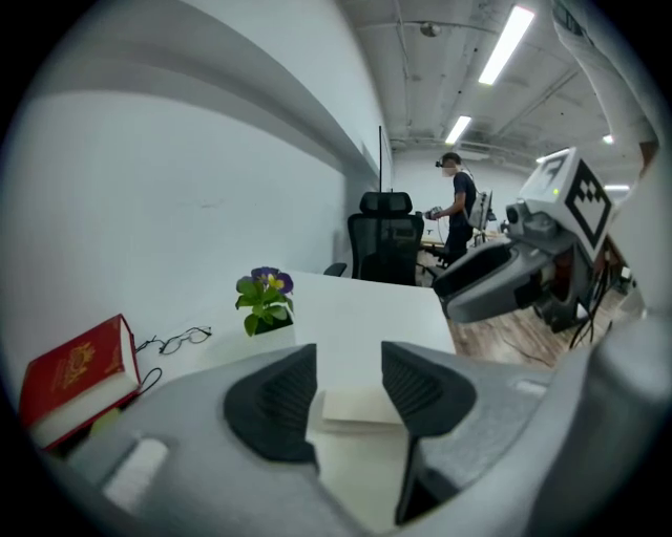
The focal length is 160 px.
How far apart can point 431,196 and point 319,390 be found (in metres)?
4.150

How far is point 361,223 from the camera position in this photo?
3.253 ft

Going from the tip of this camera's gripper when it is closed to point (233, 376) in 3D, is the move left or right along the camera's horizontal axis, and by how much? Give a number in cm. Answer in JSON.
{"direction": "left", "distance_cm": 5.2}

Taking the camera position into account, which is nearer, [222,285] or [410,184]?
[222,285]

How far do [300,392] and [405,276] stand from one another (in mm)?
1016

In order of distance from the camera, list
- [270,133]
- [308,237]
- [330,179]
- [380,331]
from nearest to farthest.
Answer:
[380,331] → [270,133] → [308,237] → [330,179]

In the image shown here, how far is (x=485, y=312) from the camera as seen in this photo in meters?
0.099

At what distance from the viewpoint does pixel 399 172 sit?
3.325 metres

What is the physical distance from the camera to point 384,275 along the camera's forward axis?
39.80 inches

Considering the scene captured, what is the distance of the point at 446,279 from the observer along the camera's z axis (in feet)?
0.550

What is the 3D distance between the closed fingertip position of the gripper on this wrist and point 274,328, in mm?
169

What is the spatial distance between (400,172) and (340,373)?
4.225 meters

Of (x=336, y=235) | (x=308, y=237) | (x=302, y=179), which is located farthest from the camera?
(x=336, y=235)

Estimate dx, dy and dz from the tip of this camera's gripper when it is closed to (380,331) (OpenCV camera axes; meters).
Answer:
(0.076, 0.078, 0.203)

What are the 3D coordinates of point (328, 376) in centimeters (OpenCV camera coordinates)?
(-1.9, 16.7, 21.9)

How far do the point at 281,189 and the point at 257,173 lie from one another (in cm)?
12.8

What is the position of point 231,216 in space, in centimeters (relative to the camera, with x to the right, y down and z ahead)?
(-32.0, -15.6, 40.1)

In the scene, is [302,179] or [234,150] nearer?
[234,150]

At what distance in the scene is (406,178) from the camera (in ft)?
10.856

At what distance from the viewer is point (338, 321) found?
35.0cm

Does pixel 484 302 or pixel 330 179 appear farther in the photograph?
pixel 330 179

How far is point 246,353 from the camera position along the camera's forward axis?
0.248 m

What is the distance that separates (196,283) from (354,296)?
1.422ft

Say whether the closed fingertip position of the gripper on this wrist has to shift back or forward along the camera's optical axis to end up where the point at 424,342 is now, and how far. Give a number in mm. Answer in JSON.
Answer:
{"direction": "forward", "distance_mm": 163}

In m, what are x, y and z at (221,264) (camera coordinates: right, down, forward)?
(-0.341, -0.013, 0.392)

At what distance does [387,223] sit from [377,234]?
0.314 feet

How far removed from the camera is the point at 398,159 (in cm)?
324.5
